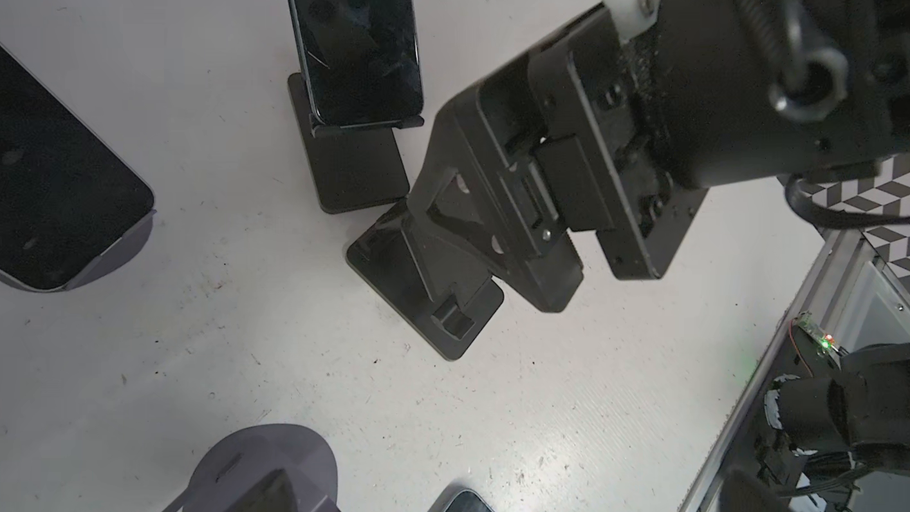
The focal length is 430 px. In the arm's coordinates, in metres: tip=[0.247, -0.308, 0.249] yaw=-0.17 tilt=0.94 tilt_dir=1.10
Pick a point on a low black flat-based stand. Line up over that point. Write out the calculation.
Low black flat-based stand: at (360, 177)
Spot straight below the gripper: (364, 453)
Offset right in the picture: about -0.024 m
Offset up in the picture: about 0.189 m
Picture right, in the arm's axes = (cos(yaw), sin(yaw)) = (cos(-0.17), sin(-0.17)) = (0.986, -0.169)
Picture up, in the arm's axes = (-sin(yaw), cos(yaw)) = (0.169, 0.986)
Move = offset right * picture right + offset up * picture up = -0.024 * (0.986, -0.169) + 0.189 * (0.169, 0.986) = (0.008, 0.190) m
Target = tip + move = (0.247, -0.308) + (0.008, 0.190) = (0.255, -0.118) m
Length of the move = sqrt(0.008^2 + 0.190^2) = 0.190 m
Already lined up (within 0.02 m)? 0.190 >= 0.02, so no
